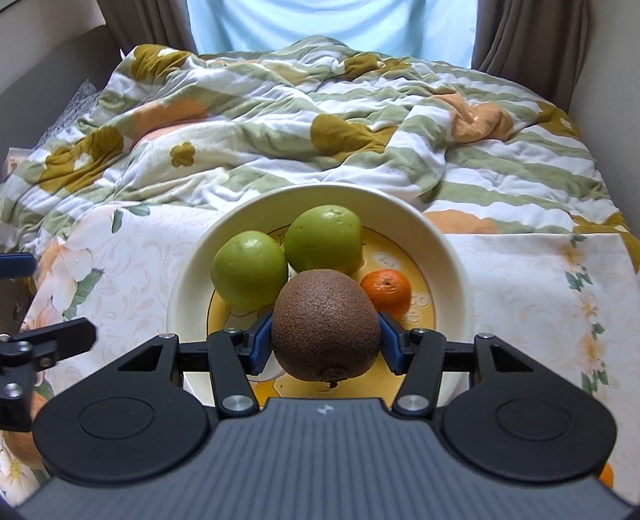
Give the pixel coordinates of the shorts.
no shorts visible
Locate the bowl and estimate the distance from the camera (centimetres).
(448, 248), 19 cm
